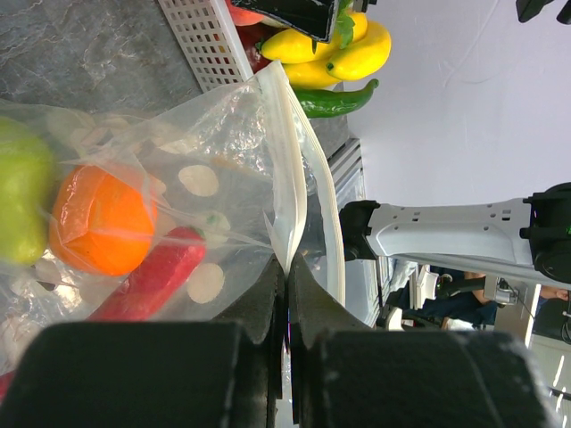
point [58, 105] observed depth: 0.271 meters
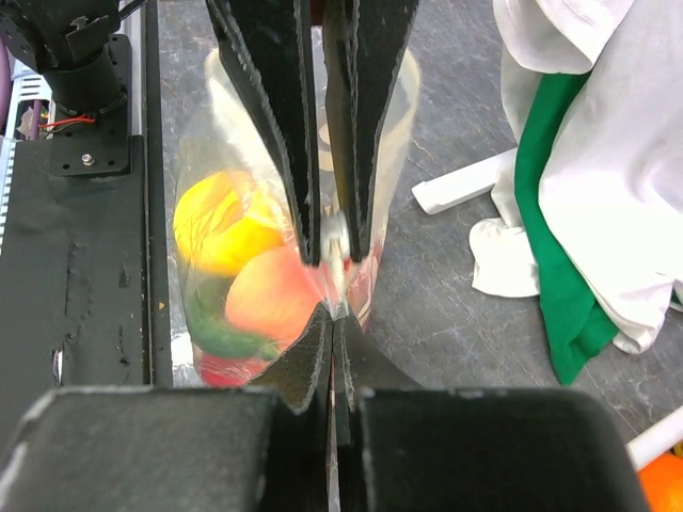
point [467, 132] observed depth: 0.493 meters
